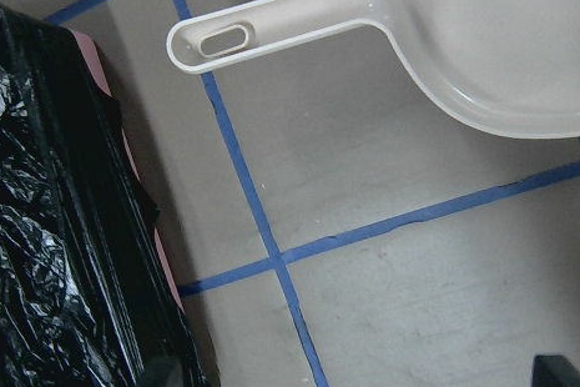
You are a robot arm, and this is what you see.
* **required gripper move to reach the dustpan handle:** 5.9 centimetres to the left, 10.8 centimetres up and 21.0 centimetres forward
